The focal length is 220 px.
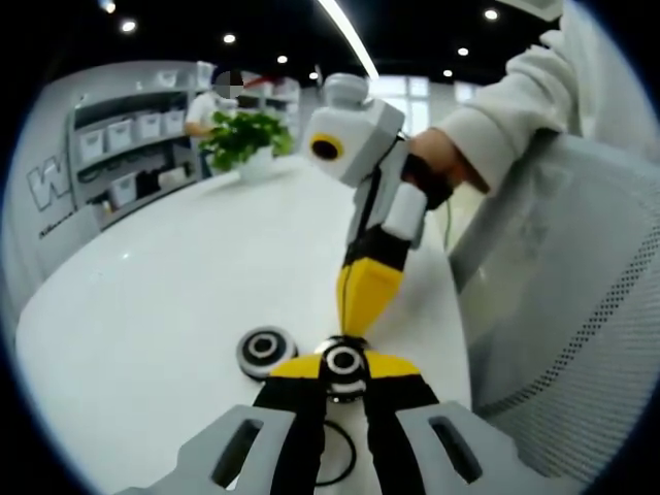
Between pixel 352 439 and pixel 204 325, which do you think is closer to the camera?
pixel 352 439

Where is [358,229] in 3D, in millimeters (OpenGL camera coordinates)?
(16, 18, -167)

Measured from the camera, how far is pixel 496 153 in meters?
0.146

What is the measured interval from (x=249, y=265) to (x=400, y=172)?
210 mm

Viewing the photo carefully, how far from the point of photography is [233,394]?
0.115 meters

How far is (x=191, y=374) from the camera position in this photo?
123 millimetres

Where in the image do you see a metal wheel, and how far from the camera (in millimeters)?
(342, 362), 123 millimeters

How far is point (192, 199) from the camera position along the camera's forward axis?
0.666 meters

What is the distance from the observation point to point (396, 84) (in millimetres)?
3725

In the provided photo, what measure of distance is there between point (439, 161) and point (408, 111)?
5096 mm

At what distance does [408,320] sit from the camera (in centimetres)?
17.3

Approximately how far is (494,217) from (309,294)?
21.8 cm

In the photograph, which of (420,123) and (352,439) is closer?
(352,439)

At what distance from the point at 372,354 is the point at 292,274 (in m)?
0.151

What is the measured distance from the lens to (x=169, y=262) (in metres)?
0.275

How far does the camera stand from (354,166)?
16.8 cm

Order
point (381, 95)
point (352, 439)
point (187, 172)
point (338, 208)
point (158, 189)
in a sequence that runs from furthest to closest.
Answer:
point (381, 95)
point (187, 172)
point (158, 189)
point (338, 208)
point (352, 439)

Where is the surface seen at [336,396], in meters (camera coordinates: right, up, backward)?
(-0.001, -0.082, -0.107)
